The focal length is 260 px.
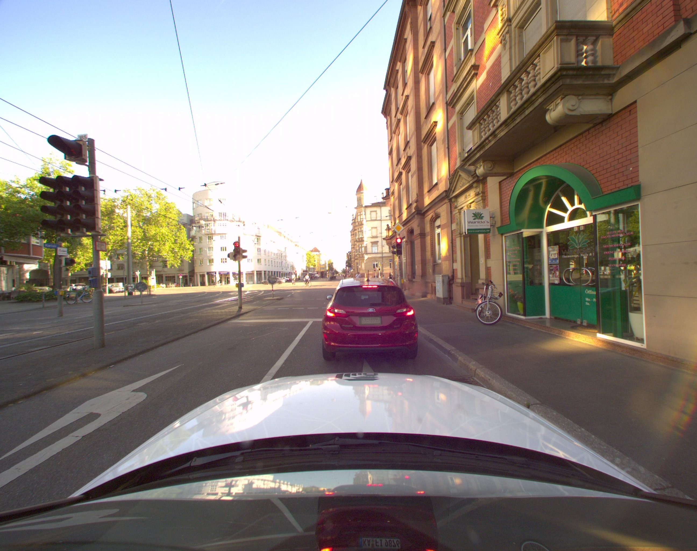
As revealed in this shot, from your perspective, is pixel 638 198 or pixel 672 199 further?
pixel 638 198

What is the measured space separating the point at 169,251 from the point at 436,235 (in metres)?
68.5

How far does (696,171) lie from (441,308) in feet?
24.2

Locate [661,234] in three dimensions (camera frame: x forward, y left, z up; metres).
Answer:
(3.68, -4.36, 0.55)

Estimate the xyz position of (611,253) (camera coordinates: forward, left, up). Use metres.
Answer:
(4.59, -4.53, 0.35)

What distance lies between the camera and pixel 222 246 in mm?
62633

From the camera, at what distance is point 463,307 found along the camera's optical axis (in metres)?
9.41

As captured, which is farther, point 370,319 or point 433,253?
point 433,253

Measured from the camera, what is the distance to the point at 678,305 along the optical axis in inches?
139

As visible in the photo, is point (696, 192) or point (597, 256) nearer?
point (696, 192)

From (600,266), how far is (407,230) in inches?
509

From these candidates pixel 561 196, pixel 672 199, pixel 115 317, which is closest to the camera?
pixel 672 199

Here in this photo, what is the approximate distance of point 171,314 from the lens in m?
10.7

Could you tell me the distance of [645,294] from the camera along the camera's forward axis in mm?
3904

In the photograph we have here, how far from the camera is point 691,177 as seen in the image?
334cm

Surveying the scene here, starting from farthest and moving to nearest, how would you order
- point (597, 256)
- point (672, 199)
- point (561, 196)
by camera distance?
point (561, 196) → point (597, 256) → point (672, 199)

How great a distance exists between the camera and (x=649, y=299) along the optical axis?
3.87 m

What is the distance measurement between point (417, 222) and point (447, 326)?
29.6 ft

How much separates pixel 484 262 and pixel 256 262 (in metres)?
65.8

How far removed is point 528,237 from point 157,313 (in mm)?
14680

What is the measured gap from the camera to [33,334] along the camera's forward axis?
719 cm

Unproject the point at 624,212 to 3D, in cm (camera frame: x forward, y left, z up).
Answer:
(463, -482, 108)

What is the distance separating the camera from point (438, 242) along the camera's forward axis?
44.8 ft
